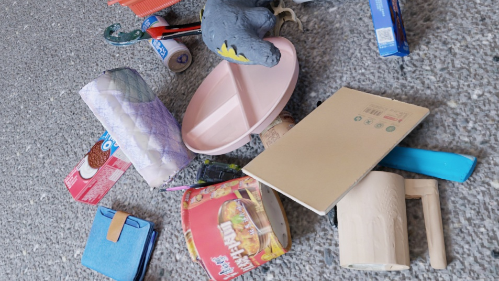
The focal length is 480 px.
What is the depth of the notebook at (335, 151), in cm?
61.9
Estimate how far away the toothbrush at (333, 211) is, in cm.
67.5
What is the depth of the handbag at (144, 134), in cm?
76.5
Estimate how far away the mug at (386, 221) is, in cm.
57.5
